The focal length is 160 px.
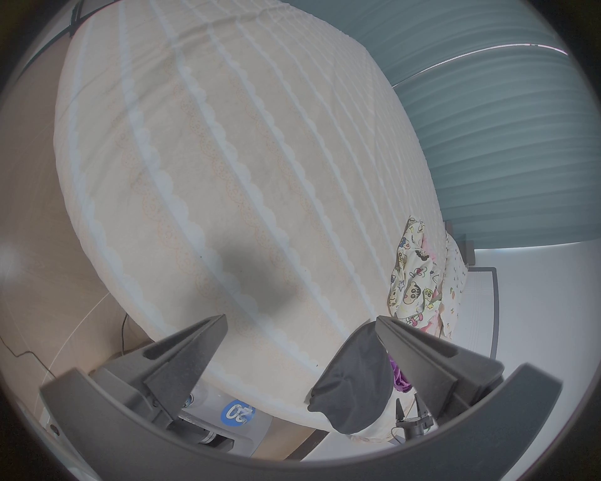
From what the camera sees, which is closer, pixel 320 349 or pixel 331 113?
pixel 320 349

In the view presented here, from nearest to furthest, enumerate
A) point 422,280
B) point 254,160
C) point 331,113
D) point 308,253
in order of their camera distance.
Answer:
point 254,160, point 308,253, point 331,113, point 422,280

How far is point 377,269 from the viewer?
315mm

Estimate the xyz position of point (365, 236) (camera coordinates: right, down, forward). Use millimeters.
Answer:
(124, -8, 293)

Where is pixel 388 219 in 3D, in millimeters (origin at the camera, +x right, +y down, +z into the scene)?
(214, -51, 360)

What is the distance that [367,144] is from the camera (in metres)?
0.335

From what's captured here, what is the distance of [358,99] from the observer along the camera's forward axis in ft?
1.143

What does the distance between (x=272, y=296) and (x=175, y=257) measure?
0.106 metres

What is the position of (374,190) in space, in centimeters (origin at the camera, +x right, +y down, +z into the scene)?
(16.4, -10.9, 32.9)

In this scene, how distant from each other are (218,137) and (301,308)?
22.4cm

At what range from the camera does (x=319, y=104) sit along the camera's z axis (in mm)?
248

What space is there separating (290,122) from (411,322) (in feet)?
1.553

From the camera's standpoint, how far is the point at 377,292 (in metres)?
0.315

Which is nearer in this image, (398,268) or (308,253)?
(308,253)

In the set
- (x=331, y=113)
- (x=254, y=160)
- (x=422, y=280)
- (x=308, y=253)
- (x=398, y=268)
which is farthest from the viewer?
(x=398, y=268)

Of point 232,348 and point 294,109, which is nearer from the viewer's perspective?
point 232,348

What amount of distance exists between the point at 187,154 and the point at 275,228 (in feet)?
0.404

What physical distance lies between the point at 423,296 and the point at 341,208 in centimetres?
30.4

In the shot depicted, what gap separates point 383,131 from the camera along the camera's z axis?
1.359 ft

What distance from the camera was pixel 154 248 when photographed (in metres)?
0.111

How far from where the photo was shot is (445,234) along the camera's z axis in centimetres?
102.0

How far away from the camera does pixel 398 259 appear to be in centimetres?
38.4

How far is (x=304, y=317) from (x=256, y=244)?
11.4 centimetres
